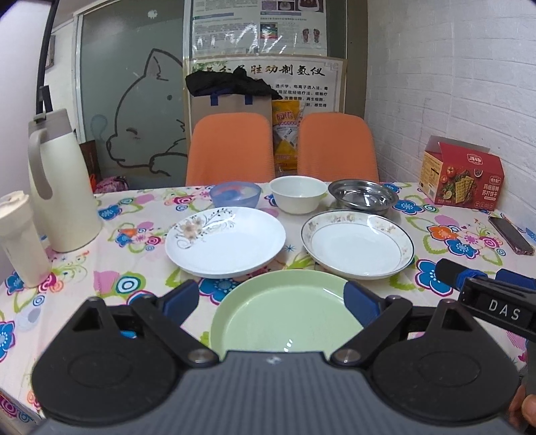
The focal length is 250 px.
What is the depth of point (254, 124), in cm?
94.8
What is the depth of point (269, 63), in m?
1.213
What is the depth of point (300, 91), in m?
1.311
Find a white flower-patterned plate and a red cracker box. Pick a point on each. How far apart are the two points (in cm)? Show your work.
White flower-patterned plate: at (224, 242), depth: about 39.0 cm
Red cracker box: at (460, 174), depth: about 48.3 cm
Offset across the image: about 55.5 cm
Depth offset = 48.3 - 39.0 = 9.3 cm
Straight-line distance = sqrt(offset across the image^2 + depth offset^2) = sqrt(55.5^2 + 9.3^2) = 56.3 cm
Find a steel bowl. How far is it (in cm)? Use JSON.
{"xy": [361, 195], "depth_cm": 50.3}
